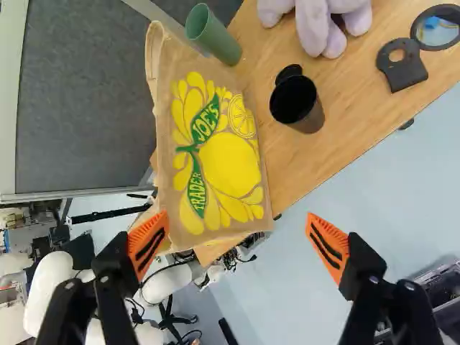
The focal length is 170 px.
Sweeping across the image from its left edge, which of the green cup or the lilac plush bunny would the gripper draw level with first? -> the green cup
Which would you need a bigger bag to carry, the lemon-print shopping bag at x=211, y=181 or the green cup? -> the lemon-print shopping bag
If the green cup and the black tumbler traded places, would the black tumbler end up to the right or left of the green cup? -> left
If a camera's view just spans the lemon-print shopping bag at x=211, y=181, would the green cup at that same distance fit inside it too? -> yes
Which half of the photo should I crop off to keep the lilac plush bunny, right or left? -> left
